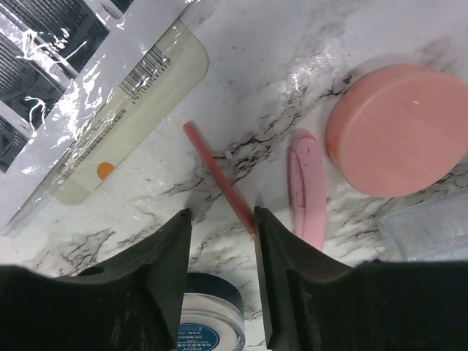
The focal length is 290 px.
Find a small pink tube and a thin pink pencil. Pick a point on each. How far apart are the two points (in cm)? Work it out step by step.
Small pink tube: pixel (306, 194), depth ≈ 13.9 cm
Thin pink pencil: pixel (216, 174), depth ≈ 13.9 cm
Offset in the image plane ≈ 4.5 cm
Depth offset = 13.9 − 13.9 = 0.0 cm
Straight-line distance = √(offset in the image plane² + depth offset²) = √(4.5² + 0.0²) = 4.5 cm
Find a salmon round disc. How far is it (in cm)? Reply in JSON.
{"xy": [398, 127], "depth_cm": 11.0}
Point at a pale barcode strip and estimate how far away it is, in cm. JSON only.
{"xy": [128, 121], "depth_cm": 12.2}
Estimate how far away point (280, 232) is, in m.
0.105
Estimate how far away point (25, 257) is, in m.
0.165
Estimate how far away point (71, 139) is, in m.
0.124
